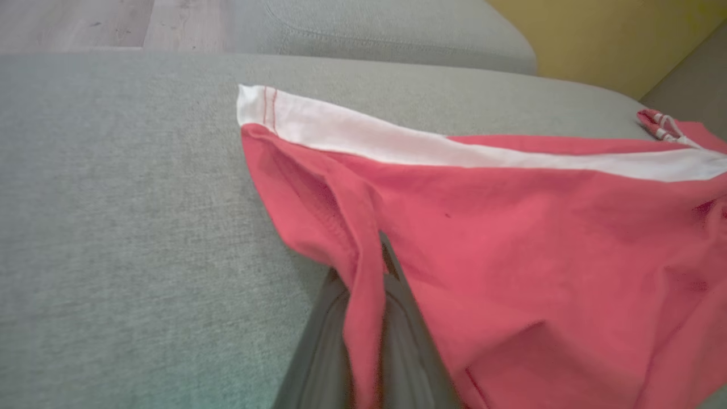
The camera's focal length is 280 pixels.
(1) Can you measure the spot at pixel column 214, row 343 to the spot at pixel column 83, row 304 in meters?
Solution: 0.048
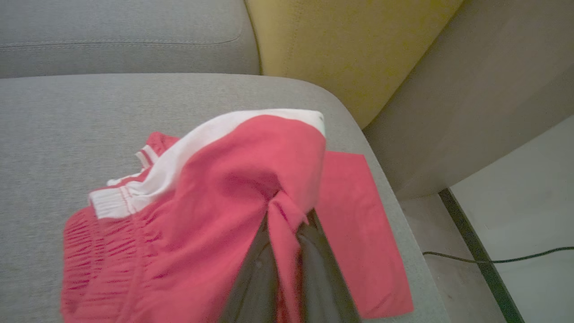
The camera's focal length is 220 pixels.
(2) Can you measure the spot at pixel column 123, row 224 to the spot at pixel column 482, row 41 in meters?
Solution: 0.526
